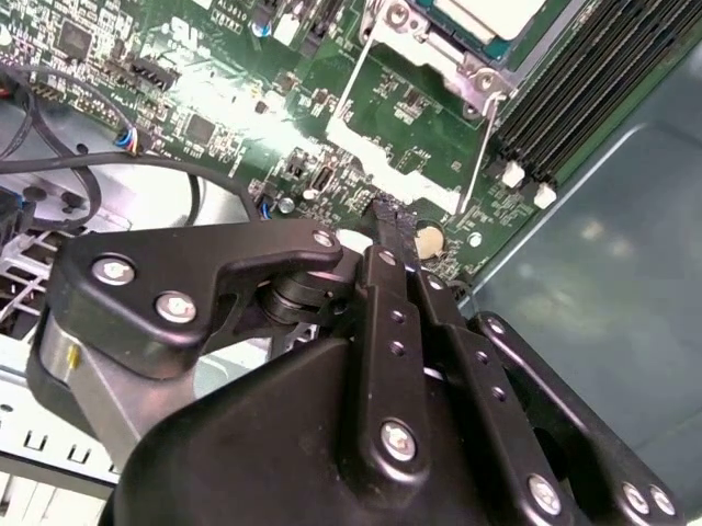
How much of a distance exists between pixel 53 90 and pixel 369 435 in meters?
0.210

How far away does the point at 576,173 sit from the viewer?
21.1 cm

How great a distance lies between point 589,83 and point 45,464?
0.302m

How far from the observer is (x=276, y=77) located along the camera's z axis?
7.38 inches

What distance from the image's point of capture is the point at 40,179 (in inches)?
8.96

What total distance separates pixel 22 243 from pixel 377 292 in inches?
7.51

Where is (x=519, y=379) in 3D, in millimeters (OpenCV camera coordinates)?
(42, 29, 106)

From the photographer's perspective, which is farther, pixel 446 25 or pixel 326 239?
pixel 446 25

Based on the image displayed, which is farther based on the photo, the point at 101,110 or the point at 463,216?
the point at 463,216

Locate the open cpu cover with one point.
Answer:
(366,141)

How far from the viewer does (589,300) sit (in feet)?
0.571

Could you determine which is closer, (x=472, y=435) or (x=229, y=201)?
(x=472, y=435)

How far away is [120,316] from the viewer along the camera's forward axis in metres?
0.064

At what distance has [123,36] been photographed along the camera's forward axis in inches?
7.00

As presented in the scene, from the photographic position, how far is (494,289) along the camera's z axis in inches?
9.09

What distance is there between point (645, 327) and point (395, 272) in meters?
0.097

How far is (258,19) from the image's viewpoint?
15.9 centimetres

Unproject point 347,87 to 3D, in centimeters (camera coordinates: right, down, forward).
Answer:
(-0.1, -7.5, 18.8)
